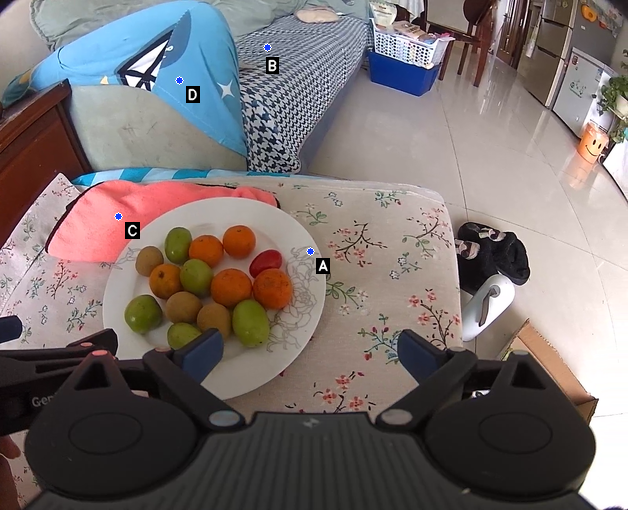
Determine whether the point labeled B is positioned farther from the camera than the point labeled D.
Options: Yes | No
Yes

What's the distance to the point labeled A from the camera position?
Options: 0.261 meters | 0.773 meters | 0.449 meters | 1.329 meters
0.261 meters

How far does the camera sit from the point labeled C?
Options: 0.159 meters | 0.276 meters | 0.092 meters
0.276 meters

